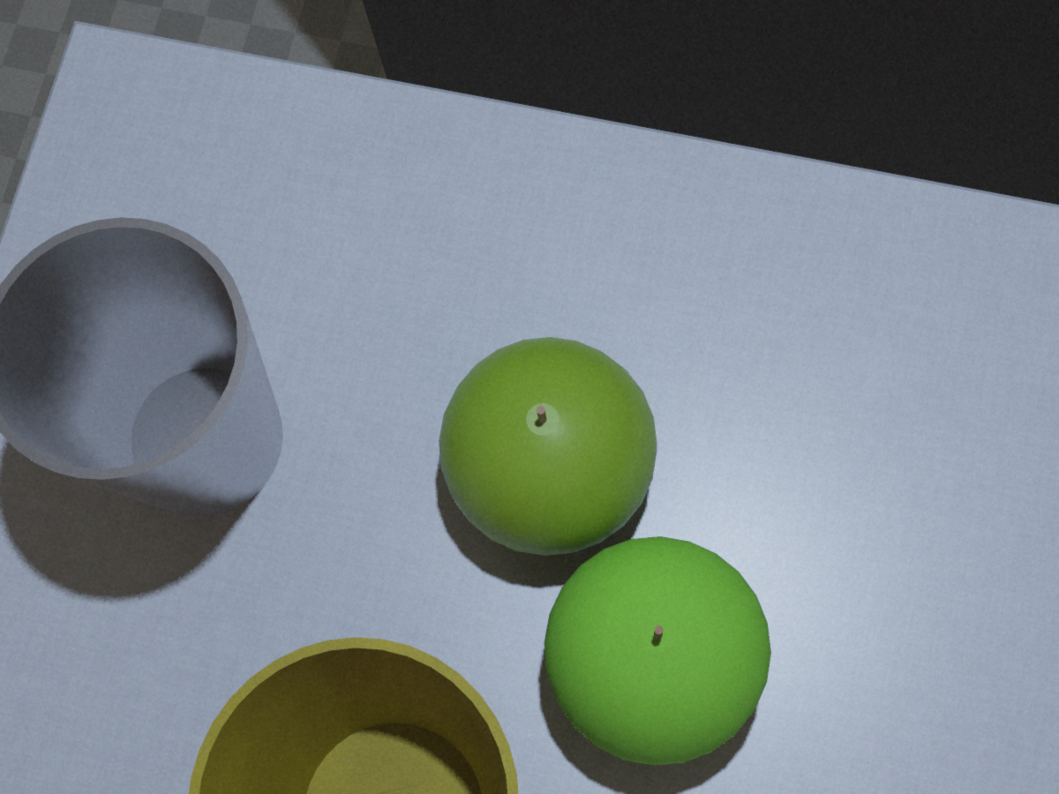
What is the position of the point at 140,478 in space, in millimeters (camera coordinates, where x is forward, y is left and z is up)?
(461, 110, -23)

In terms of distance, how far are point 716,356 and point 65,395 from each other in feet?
0.707

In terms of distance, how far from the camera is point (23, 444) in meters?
0.458

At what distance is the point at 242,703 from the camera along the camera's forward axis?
17.98 inches

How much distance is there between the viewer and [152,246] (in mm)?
484

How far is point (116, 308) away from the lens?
516mm

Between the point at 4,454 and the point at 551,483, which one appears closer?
the point at 551,483

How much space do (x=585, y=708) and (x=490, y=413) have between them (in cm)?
9.3

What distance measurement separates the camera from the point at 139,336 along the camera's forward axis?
1.758 ft

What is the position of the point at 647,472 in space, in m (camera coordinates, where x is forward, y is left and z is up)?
(0.509, -0.037, -0.023)

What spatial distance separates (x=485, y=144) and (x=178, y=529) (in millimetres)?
174

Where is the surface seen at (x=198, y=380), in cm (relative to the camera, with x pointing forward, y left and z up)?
(56.6, 11.5, 0.6)

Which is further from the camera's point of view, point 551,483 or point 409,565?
point 409,565

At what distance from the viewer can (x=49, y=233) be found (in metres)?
0.590

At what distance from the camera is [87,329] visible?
515 millimetres

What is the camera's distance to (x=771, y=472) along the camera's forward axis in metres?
0.548

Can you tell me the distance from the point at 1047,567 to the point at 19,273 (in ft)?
1.100

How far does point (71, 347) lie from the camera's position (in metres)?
0.512

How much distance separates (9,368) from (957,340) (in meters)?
0.309

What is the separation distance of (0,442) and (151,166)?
113 millimetres
